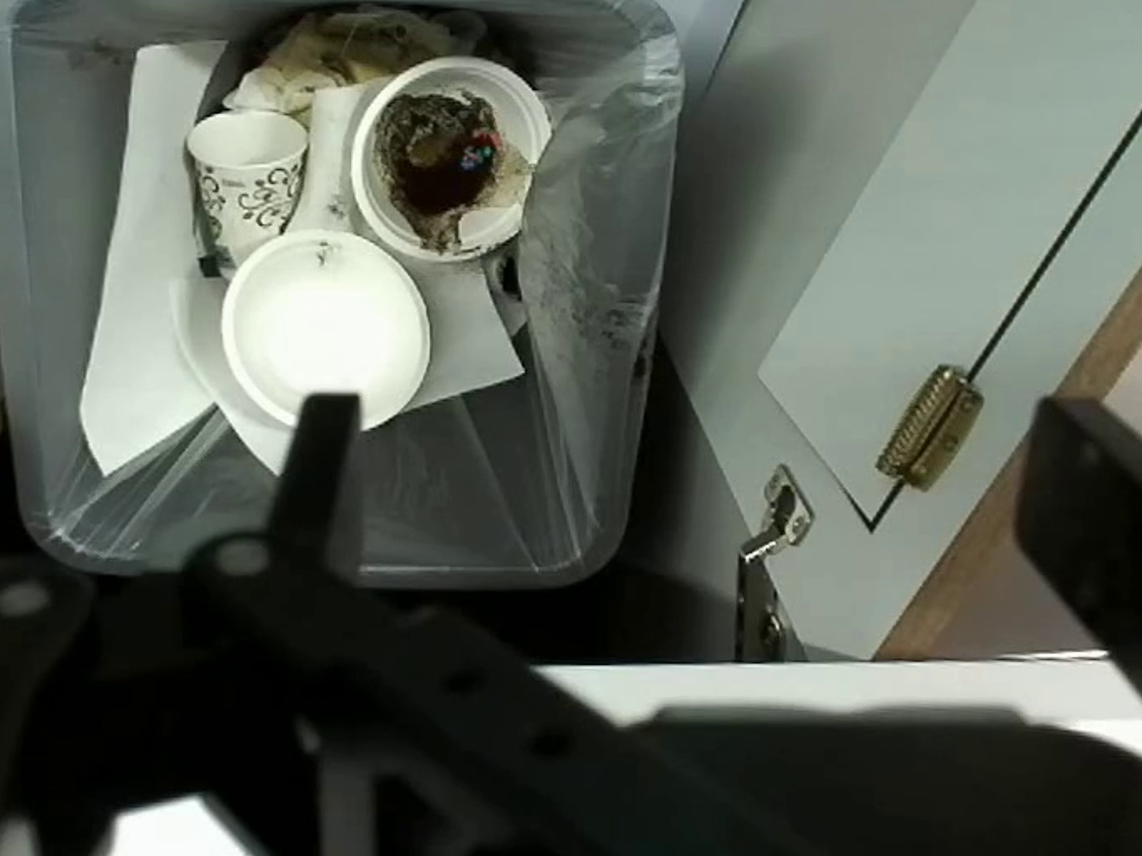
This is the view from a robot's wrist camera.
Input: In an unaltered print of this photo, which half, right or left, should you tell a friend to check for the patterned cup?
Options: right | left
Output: left
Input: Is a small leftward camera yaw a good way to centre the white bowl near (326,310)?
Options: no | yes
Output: yes
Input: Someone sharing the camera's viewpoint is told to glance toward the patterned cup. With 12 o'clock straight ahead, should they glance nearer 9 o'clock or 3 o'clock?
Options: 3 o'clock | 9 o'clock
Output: 9 o'clock
